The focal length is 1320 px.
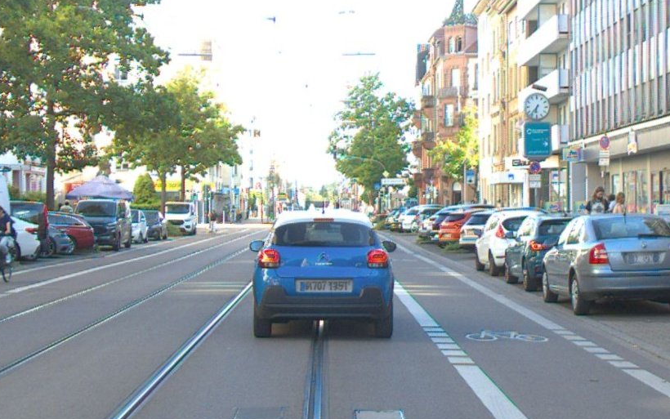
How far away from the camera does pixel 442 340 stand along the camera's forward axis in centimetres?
1571

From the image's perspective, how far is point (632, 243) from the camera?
62.4 ft

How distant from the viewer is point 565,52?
7291 cm

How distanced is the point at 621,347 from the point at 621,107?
139 feet

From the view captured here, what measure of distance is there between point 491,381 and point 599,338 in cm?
471

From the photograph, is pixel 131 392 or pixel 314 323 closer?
pixel 131 392

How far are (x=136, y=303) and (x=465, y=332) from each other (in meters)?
7.56

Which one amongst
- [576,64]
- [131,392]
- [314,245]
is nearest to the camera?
[131,392]

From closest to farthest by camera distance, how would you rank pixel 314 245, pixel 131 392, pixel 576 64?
pixel 131 392
pixel 314 245
pixel 576 64

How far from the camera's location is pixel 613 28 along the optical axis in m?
57.7

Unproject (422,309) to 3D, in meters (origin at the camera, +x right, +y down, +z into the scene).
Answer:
(1.33, 1.47, 20.23)

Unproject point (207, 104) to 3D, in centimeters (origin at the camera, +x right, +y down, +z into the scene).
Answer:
(-739, -584, 7717)

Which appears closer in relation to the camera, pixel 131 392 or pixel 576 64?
pixel 131 392

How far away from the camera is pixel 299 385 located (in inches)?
451

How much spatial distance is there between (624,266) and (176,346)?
7.23 meters

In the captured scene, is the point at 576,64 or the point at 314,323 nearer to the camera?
the point at 314,323

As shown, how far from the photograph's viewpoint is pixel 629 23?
54.0 meters

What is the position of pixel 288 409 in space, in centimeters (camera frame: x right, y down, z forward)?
(-35, 145, 1004)

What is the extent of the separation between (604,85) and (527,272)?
35064 mm

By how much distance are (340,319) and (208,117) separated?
2475 inches

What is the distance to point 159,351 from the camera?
14.5 metres

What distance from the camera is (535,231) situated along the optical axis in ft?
82.1

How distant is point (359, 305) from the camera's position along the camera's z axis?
596 inches
